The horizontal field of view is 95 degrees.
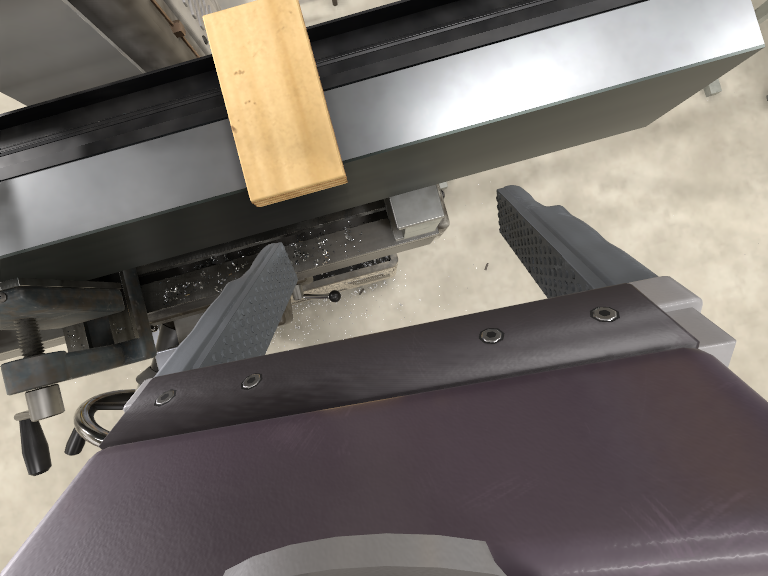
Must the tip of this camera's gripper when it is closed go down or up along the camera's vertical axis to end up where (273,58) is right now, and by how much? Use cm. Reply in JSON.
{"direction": "up", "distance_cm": 11.5}

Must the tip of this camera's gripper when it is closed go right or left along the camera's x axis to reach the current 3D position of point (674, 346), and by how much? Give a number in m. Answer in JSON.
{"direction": "right", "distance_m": 0.043}

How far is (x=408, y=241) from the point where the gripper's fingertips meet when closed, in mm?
226

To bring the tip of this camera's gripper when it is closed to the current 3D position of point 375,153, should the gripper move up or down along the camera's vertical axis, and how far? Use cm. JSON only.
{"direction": "up", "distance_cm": 6.1}

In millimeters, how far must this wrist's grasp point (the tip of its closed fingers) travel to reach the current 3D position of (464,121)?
105

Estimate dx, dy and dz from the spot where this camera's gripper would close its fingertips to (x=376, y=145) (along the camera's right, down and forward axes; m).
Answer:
(-0.008, -0.066, 0.045)

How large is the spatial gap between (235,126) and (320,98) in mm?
55

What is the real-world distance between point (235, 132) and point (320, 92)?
0.06 meters

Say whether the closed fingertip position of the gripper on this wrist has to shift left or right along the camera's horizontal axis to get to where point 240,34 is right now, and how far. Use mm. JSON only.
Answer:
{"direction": "left", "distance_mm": 92}

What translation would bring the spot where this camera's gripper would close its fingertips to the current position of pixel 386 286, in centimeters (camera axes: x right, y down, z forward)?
(0.6, 2.1, 114.7)

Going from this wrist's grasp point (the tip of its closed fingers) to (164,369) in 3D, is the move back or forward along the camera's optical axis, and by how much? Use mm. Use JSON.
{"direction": "back", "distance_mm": 76}

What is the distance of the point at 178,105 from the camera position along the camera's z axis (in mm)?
269

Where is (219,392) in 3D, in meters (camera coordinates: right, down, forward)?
(-0.035, 0.022, 0.075)

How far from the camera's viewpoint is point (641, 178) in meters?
1.32

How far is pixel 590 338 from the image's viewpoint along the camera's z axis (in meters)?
0.06

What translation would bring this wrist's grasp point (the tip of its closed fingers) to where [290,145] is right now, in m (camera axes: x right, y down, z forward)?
(-0.060, -0.061, 0.031)

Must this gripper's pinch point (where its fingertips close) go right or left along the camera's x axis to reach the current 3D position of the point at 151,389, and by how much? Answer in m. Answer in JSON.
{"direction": "left", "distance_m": 0.057}

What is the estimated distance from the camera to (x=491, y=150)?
0.28m

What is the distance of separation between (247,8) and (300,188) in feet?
0.38

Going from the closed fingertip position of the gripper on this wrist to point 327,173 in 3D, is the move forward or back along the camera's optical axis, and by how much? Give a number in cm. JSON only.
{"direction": "forward", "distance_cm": 3.0}
